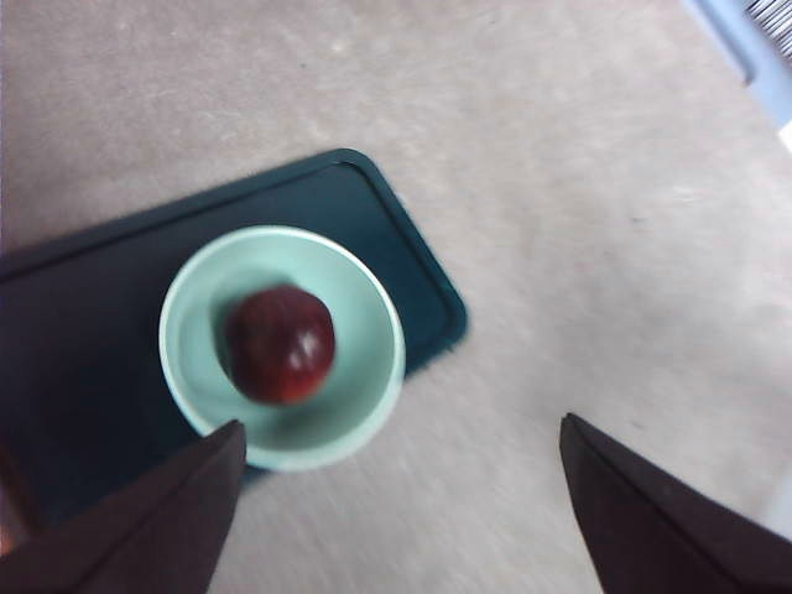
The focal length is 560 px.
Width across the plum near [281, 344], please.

5.5 cm

